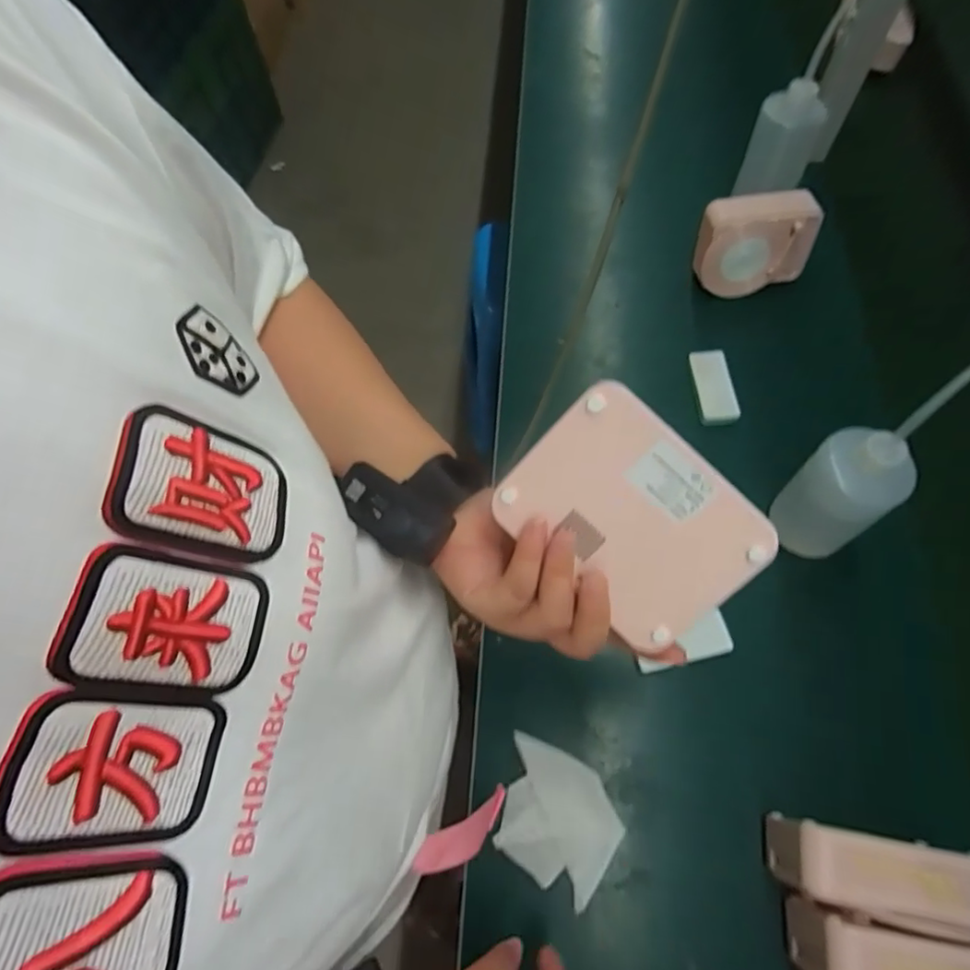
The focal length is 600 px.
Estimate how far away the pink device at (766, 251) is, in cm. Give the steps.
Edges: (695, 244), (813, 244)
Actual size ≈ 14.4 cm
Size in pixels = 813 − 695 = 118 px
Distance = focal length × actual size / size in pixels = 600 × 14.4 / 118 = 73.2 cm
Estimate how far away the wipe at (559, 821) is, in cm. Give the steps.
Edges: (506, 790), (618, 848)
Actual size ≈ 11.0 cm
Size in pixels = √((618 − 506)² + (848 − 790)²) = 126 px
Distance = focal length × actual size / size in pixels = 600 × 11.0 / 126 = 52.4 cm
